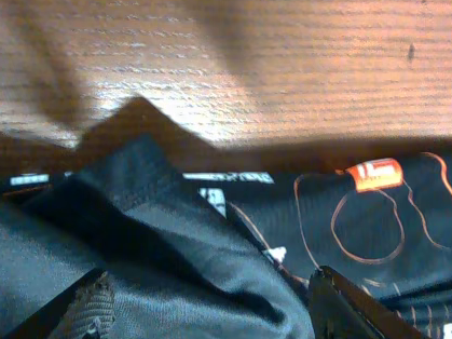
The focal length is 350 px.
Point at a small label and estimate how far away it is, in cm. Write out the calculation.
Position in the image: (378, 175)
Opposite edges: (372, 161), (377, 188)
Apparent size = √((377 - 372)² + (188 - 161)²) = 27 px
Real size ≈ 1.2 cm
Distance from the camera = focal length · real size / apparent size = 350 · 1.2 / 27 = 15.6 cm
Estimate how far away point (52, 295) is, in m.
0.117
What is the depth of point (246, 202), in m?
0.132
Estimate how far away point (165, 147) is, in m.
0.130
